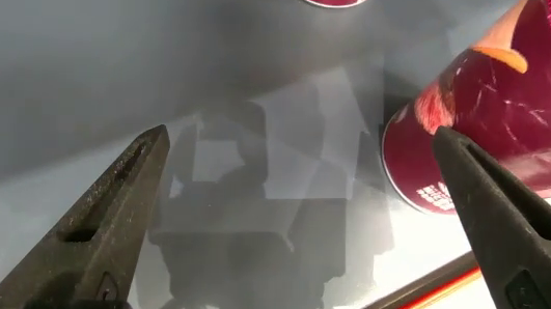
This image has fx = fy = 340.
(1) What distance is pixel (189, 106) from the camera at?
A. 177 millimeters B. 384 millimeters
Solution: A
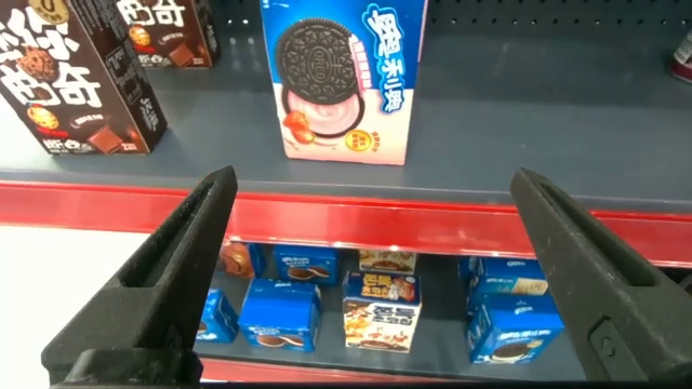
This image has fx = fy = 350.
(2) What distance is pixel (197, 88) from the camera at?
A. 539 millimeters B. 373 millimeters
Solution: B
